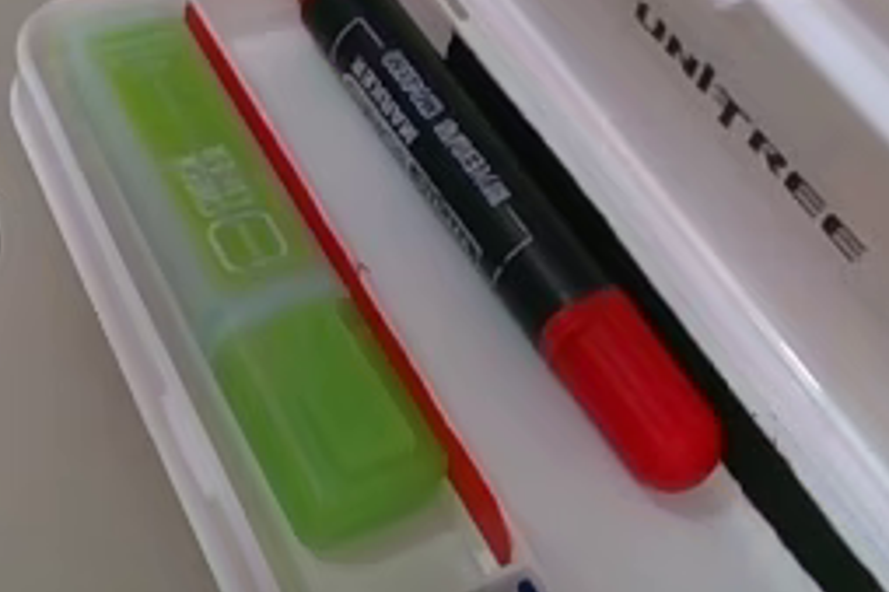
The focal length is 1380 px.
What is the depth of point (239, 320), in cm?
22.7
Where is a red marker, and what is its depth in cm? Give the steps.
Position in the image: (593, 334)
Edges: (469, 253), (539, 201)
Apparent size = sqrt((539 - 469)^2 + (253 - 201)^2) = 87 px
True size: about 1.6 cm
Depth = focal length * true size / apparent size = 1380 * 1.6 / 87 = 25.4 cm
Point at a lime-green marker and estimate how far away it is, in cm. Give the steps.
Position in the image: (344, 446)
Edges: (184, 306), (311, 238)
Apparent size = sqrt((311 - 184)^2 + (306 - 238)^2) = 144 px
True size: about 2.4 cm
Depth = focal length * true size / apparent size = 1380 * 2.4 / 144 = 23.0 cm
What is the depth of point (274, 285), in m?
0.231
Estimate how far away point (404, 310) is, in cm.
24.6
